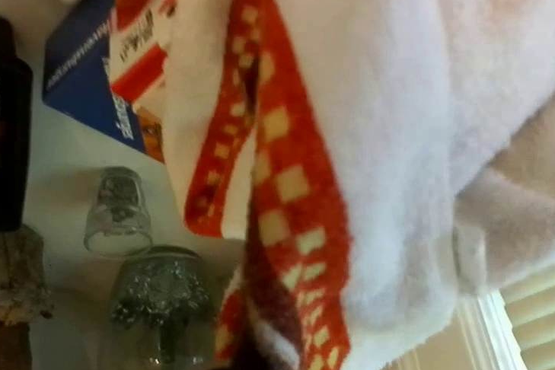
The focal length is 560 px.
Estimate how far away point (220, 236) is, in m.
0.237
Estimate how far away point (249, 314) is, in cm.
12.7
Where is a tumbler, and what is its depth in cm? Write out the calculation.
Location: (120, 211)
Edges: (88, 212), (148, 212)
Span in the image = 148 − 88 = 60 px
Actual span ≈ 4.5 cm
Distance = focal length × actual span ÷ span in the image = 560 × 4.5 ÷ 60 = 42.0 cm
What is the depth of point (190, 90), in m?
0.224
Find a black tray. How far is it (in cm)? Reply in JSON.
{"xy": [18, 146], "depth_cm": 35.1}
